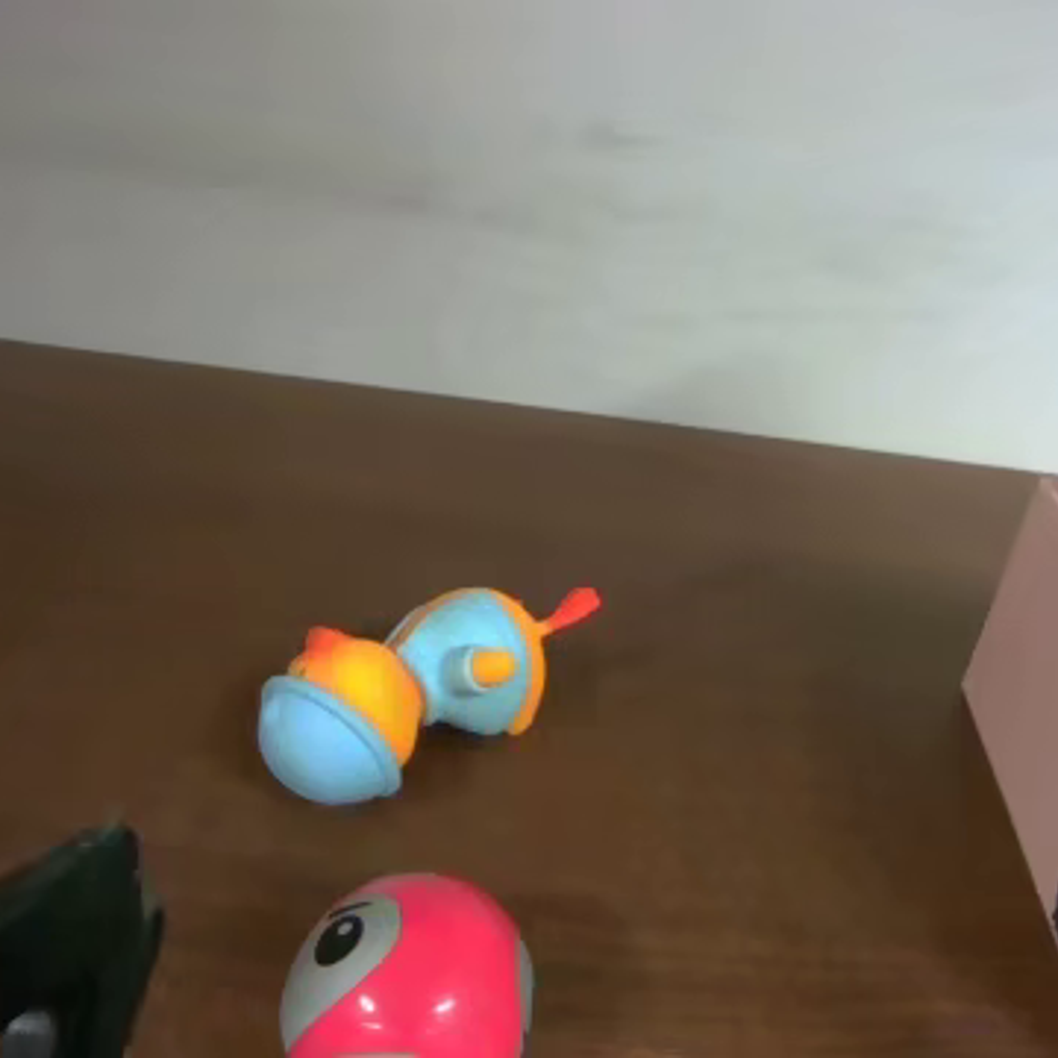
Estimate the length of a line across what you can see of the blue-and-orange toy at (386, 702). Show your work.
Actual size: about 9.8 cm
Edge pixels: (261, 737), (544, 659)
Size in pixels = sqrt((544 - 261)^2 + (737 - 659)^2) = 294 px
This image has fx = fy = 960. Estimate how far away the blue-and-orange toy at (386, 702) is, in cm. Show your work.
Depth = focal length * actual size / size in pixels = 960 * 9.8 / 294 = 32.0 cm
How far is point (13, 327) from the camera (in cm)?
63.2
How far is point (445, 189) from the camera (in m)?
0.570
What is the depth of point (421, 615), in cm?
34.5
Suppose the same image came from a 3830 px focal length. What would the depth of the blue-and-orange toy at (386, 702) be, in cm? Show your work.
Depth = focal length * actual size / size in pixels = 3830 * 9.8 / 294 = 127.7 cm
